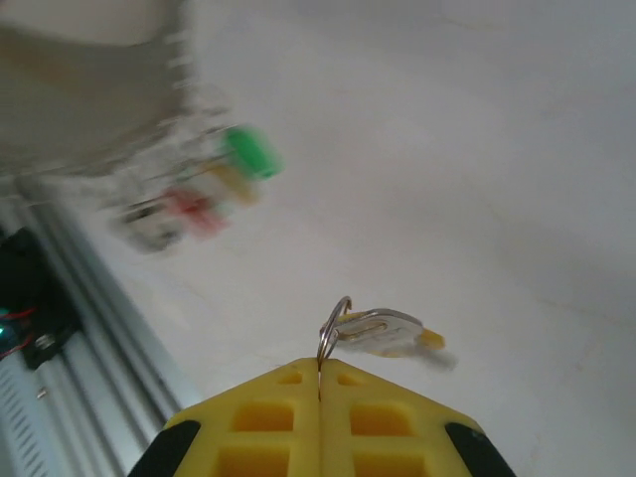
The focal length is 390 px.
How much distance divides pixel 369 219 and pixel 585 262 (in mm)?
153

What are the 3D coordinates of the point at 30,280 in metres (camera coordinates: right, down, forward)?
(-0.306, 0.045, 0.414)

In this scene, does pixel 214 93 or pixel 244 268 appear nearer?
pixel 244 268

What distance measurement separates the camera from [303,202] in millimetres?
356

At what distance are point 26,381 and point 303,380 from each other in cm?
44.6

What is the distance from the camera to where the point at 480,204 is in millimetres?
294

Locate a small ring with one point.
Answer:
(334, 323)

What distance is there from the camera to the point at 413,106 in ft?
1.165

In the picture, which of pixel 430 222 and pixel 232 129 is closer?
pixel 430 222

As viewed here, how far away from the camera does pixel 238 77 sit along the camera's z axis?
47.2 centimetres

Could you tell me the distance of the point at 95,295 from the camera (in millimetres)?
409

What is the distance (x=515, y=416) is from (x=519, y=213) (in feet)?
0.450

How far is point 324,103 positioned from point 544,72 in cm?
19.7

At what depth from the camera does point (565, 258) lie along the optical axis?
0.257 meters

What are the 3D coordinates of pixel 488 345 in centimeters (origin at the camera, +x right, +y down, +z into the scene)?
(11.2, 6.9, 25.2)

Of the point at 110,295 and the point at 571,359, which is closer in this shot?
the point at 571,359

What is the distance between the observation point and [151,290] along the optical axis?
382 mm

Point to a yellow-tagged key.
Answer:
(387,332)

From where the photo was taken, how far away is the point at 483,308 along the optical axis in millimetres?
263
